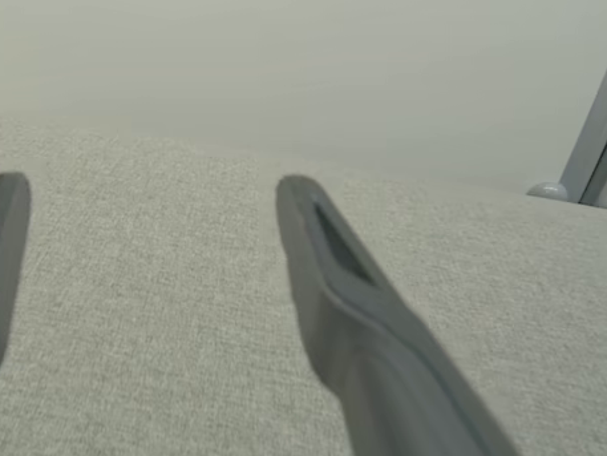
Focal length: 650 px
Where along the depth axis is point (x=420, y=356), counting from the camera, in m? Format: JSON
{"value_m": 0.078}
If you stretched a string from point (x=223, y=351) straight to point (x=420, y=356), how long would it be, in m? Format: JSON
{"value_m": 0.197}
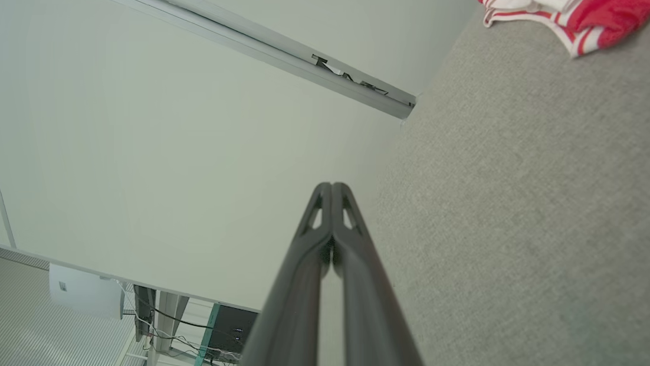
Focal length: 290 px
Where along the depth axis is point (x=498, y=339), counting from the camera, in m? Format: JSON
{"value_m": 0.165}
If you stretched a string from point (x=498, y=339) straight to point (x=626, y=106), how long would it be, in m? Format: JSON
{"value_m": 0.142}
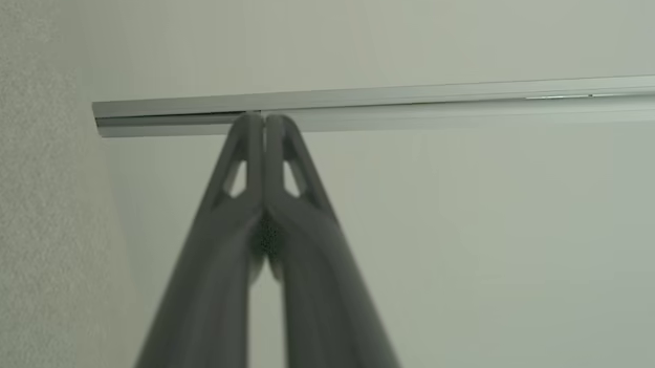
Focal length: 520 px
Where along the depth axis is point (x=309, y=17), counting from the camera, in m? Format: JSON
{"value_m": 0.575}
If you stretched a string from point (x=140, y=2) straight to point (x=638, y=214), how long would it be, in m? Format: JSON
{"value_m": 0.708}
